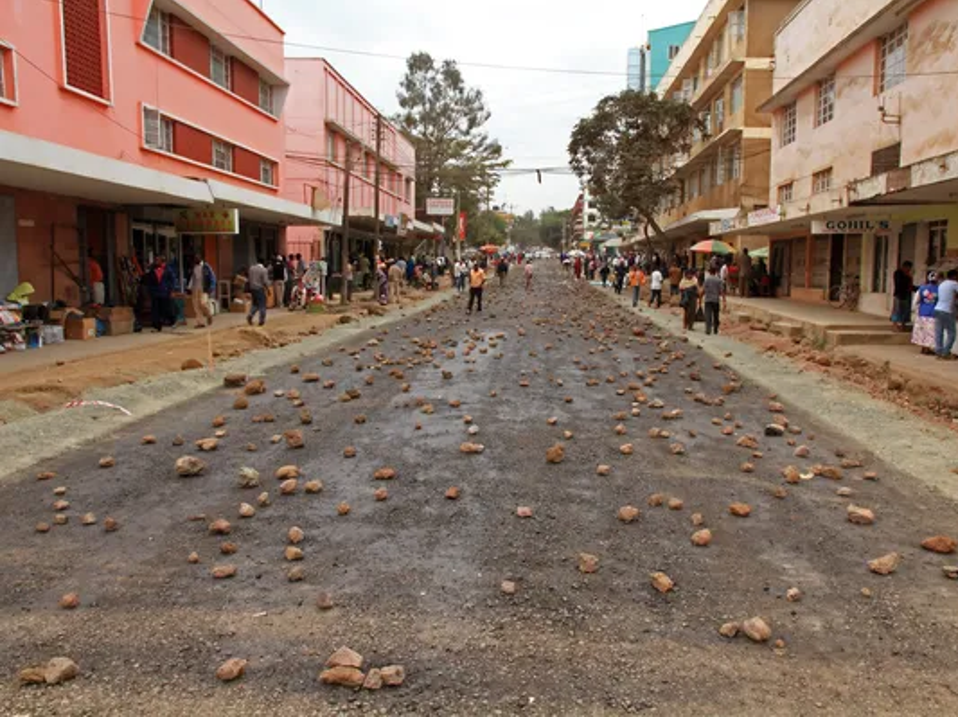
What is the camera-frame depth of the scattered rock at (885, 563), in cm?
470.3
